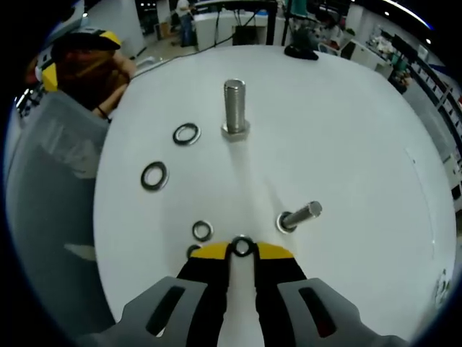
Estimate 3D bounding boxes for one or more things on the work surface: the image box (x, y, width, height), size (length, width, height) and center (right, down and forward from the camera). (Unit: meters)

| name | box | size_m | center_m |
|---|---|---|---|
| silver metal bolt | [276, 201, 46, 33] | [0.019, 0.014, 0.060] | [0.046, 0.032, 0.101] |
| silver metal bolt | [222, 80, 28, 62] | [0.028, 0.018, 0.067] | [0.003, -0.058, 0.144] |

